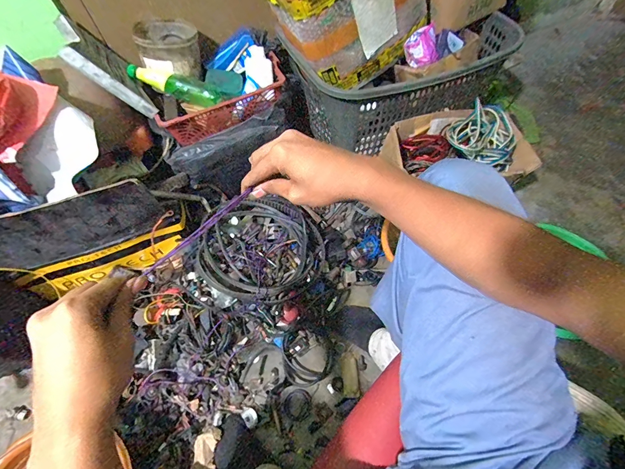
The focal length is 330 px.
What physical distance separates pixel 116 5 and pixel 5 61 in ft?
0.971

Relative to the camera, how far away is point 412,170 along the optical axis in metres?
0.812

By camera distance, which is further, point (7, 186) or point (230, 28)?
point (230, 28)

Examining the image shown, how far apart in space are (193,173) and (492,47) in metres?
0.864

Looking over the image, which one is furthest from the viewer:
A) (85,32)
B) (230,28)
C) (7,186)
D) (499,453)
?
(230,28)

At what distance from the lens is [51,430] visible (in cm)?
23.2

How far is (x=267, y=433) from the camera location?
687 millimetres

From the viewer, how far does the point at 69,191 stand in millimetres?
612

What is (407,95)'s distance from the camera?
79.9 cm

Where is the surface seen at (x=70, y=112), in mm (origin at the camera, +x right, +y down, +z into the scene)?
(-453, -227, 615)

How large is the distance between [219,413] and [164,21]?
92.8cm

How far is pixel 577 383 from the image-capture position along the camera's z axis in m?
0.500

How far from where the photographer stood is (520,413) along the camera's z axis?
1.252 ft

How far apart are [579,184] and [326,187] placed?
0.960 metres

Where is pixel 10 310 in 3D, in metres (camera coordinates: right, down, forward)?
(-0.660, 0.167, 0.719)

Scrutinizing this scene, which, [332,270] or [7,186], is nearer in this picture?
[7,186]

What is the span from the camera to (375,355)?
0.702m

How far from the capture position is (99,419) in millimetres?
238

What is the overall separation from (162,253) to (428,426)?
0.747 metres

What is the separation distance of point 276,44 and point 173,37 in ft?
0.845

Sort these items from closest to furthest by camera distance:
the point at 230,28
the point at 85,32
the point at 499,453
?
the point at 499,453, the point at 85,32, the point at 230,28

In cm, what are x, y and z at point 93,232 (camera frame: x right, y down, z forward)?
(-48.1, -0.5, 72.4)
